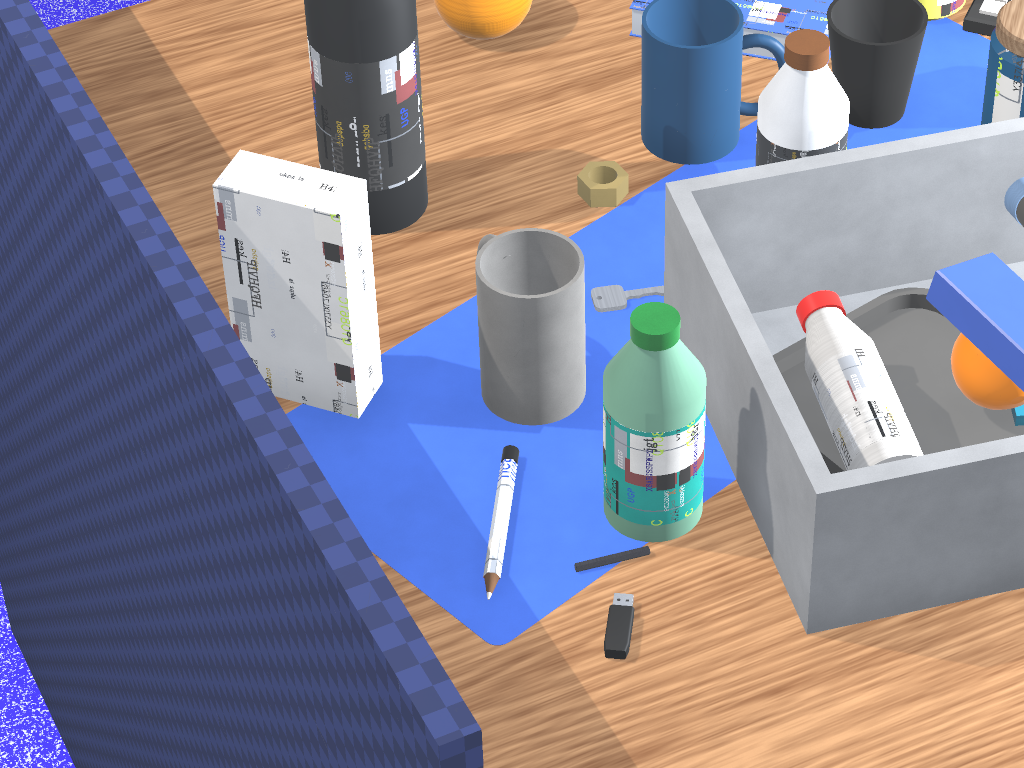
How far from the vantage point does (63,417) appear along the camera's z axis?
1.80 meters

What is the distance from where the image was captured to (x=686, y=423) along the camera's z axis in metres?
1.62

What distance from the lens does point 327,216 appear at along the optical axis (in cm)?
166.3

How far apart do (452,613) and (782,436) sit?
9.12 inches

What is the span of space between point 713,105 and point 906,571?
1.508 feet

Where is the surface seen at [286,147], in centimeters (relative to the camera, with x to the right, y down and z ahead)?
(-16.8, -17.6, 199.5)

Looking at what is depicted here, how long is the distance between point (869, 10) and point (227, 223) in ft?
1.83

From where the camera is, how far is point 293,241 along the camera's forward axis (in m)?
1.69

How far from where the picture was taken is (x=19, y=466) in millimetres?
2093

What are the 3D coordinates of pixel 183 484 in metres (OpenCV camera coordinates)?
(-0.181, 0.055, 1.481)

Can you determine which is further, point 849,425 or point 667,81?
point 667,81

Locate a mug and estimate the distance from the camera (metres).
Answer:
(695, 78), 1.913 metres

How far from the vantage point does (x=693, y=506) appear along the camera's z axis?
168.0 cm

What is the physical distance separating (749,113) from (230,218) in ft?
1.49

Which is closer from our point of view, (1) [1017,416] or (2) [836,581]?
(2) [836,581]

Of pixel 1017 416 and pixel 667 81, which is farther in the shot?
pixel 667 81

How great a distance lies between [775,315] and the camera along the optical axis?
1.84 m

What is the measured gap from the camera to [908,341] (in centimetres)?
180.8
